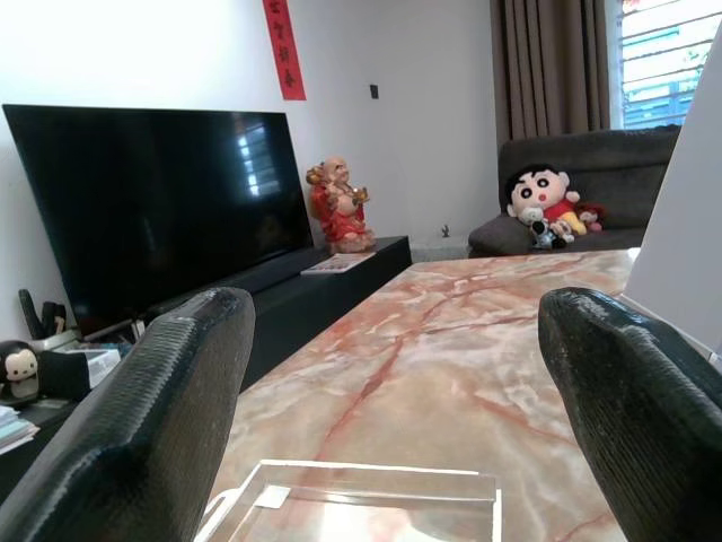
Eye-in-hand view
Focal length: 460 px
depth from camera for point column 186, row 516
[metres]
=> About 0.067 metres.
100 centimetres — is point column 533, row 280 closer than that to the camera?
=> Yes
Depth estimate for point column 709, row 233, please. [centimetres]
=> It's about 20.7 centimetres away.
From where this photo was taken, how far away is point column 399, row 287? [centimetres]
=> Estimated at 82.5 centimetres.
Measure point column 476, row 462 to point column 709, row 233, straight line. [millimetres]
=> About 218 millimetres, straight-line.
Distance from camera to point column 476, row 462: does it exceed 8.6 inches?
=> Yes
